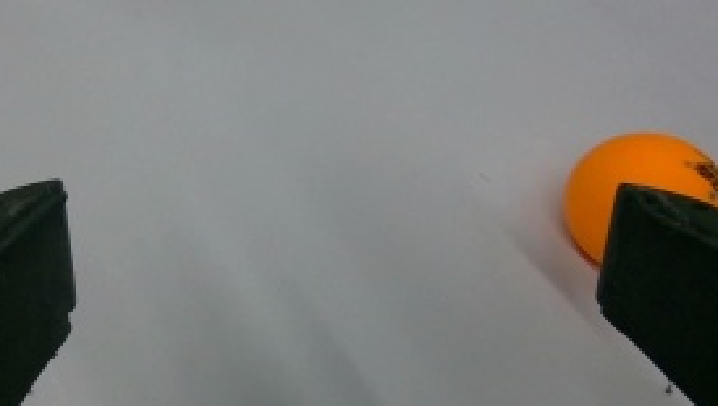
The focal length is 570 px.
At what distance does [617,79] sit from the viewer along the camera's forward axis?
0.734 ft

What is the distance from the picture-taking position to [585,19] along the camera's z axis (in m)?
0.240

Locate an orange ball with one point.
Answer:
(638,174)

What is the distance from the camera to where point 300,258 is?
0.169 meters

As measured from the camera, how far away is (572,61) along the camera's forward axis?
0.226 m

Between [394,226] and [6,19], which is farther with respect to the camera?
[6,19]

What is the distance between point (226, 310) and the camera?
158mm

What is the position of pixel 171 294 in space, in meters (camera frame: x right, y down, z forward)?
(-0.053, 0.026, 0.158)

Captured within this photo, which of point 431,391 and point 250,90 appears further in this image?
point 250,90

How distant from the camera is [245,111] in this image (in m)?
0.195

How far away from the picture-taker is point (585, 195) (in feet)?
0.549

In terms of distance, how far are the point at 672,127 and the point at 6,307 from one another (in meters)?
0.217

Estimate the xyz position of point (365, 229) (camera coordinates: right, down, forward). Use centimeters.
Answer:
(0.1, 0.8, 17.7)

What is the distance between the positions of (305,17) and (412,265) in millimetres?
113

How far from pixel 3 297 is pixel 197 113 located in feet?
0.444

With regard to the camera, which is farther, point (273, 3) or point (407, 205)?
point (273, 3)

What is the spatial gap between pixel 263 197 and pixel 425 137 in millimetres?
60

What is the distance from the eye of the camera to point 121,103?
0.191 m
